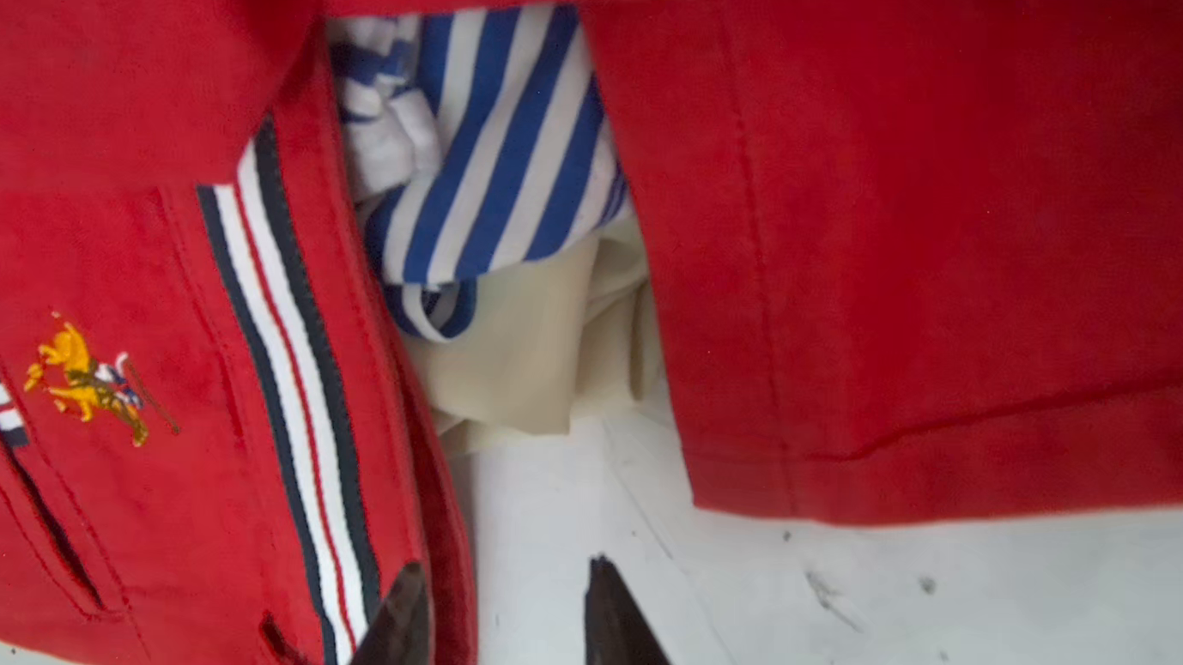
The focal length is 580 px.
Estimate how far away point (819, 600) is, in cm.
11.3
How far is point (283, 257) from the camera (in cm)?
9.9
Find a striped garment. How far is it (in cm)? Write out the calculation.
Location: (483, 164)
Edges: (352, 190), (608, 127)
Size in the image = sqrt((608 - 352)^2 + (190 - 127)^2) = 264 px
Physical size: about 4.2 cm
Depth = focal length * physical size / size in the image = 580 * 4.2 / 264 = 9.2 cm
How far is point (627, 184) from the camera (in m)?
0.094
